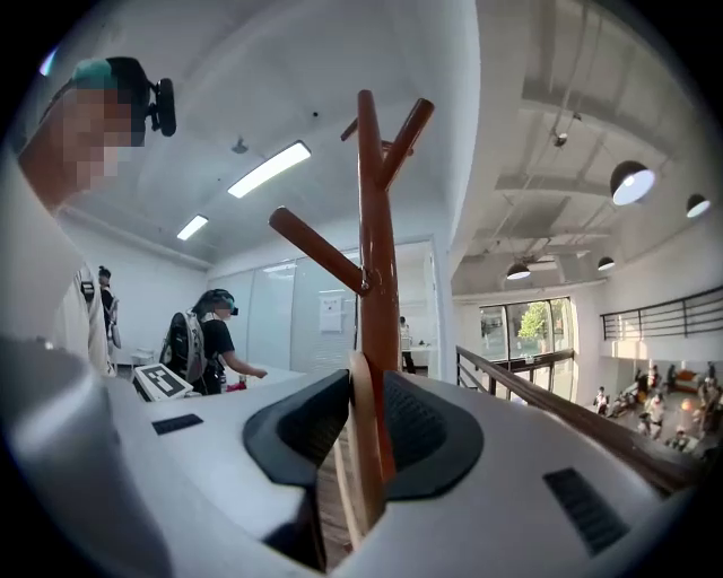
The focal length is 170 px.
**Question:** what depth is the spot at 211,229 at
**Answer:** about 3.17m

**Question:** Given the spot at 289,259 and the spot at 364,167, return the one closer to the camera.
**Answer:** the spot at 364,167

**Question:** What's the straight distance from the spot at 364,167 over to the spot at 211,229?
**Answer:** about 4.90m

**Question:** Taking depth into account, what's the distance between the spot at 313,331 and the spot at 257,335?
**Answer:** about 1.24m

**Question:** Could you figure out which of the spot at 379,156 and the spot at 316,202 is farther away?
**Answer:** the spot at 316,202

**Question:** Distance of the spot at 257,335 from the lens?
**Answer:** about 2.66m

